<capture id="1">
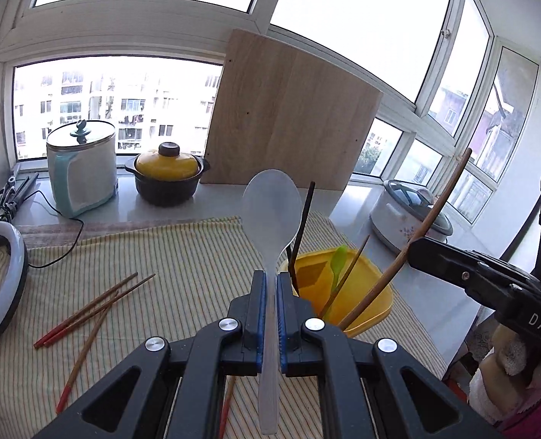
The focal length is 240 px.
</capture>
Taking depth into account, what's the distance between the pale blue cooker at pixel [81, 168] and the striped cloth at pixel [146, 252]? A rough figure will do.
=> Straight line: 21 centimetres.
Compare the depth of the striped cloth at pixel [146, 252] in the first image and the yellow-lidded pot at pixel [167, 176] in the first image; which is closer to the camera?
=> I'd say the striped cloth.
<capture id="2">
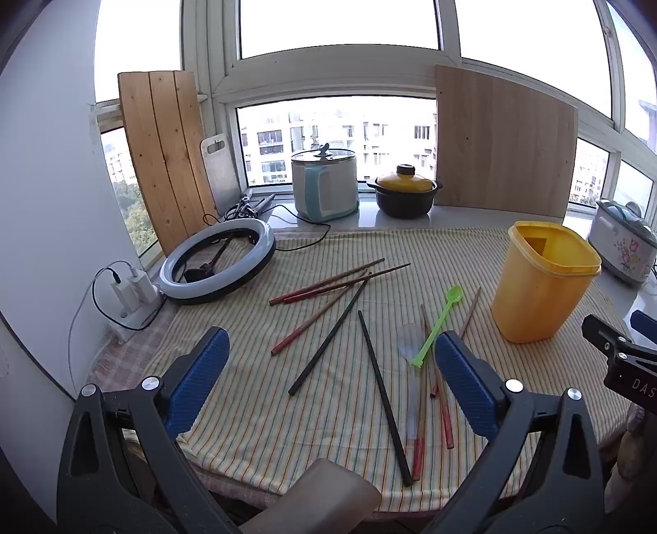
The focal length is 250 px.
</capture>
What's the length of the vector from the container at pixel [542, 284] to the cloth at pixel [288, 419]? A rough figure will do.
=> My estimate is 32 centimetres.
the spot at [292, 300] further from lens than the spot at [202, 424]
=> Yes
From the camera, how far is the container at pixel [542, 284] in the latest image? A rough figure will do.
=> That's 21 centimetres.
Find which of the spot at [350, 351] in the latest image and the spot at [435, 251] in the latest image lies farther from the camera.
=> The spot at [435, 251] in the latest image is deeper.
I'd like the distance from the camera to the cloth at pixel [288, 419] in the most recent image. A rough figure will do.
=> The cloth at pixel [288, 419] in the most recent image sits about 23 centimetres away.
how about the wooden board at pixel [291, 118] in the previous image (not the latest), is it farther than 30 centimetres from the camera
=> Yes
